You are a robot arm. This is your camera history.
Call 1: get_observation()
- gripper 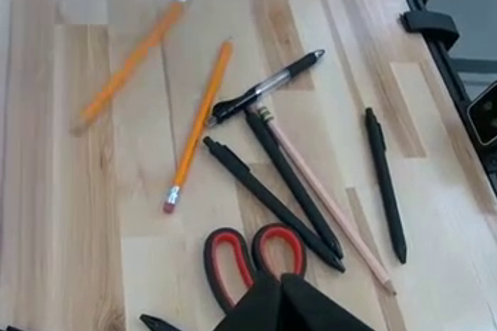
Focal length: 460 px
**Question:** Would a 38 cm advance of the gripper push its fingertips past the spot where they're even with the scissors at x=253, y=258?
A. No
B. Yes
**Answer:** B.

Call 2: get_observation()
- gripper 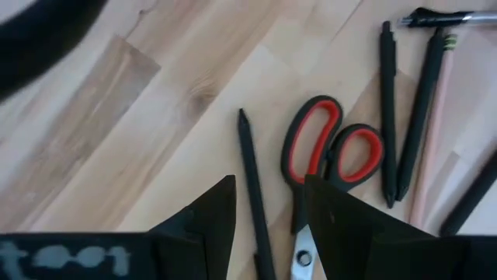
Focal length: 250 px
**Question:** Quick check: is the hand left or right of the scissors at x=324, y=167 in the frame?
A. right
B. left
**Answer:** B.

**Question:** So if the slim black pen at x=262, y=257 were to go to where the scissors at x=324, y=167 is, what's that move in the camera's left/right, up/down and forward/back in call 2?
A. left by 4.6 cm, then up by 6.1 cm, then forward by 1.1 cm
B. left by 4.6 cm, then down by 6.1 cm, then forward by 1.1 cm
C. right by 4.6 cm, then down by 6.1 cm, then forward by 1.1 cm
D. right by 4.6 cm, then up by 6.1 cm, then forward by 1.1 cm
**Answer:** D.

